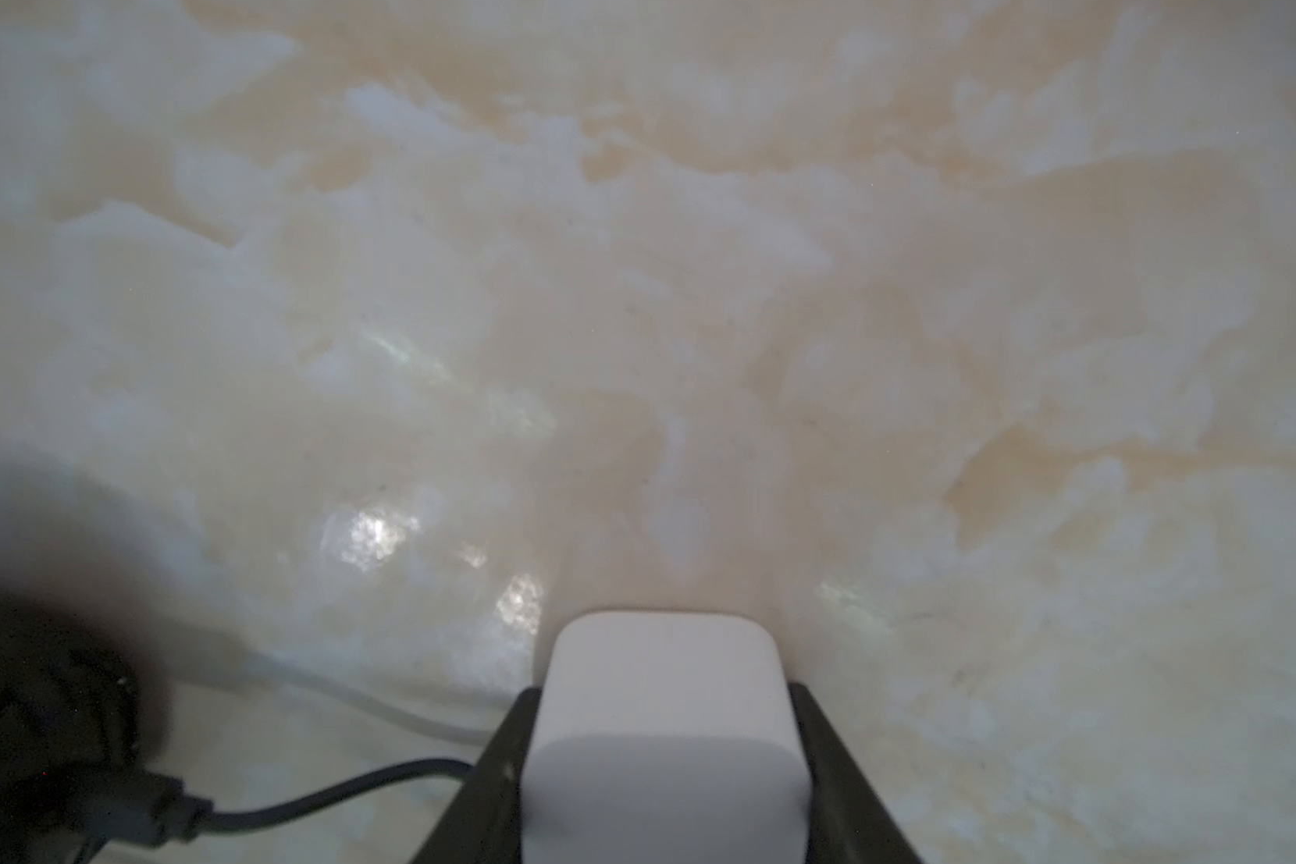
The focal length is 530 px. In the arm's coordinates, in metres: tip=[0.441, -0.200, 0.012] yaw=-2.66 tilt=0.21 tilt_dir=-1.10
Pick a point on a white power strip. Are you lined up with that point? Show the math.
White power strip: pixel (667, 741)
Where the gripper would land: (666, 716)
Error right in the image: about 0.000 m
Error up in the image: about 0.017 m, after correcting for the viewing angle (in raw pixels, the point is below the landing spot)
Image right, in the arm's axes = (cos(yaw), sin(yaw)) = (cos(-2.66), sin(-2.66)) = (-0.886, -0.463)
Image up, in the arm's axes = (-sin(yaw), cos(yaw)) = (0.463, -0.886)
Move = error right * image right + error up * image up = 0.000 * (-0.886, -0.463) + 0.017 * (0.463, -0.886) = (0.008, -0.015) m
New position = tip + move = (0.441, -0.200) + (0.008, -0.015) = (0.449, -0.215) m
Length of the move = sqrt(0.008^2 + (-0.015)^2) = 0.017 m
Lined up (within 0.02 m)? 0.017 < 0.02, so yes
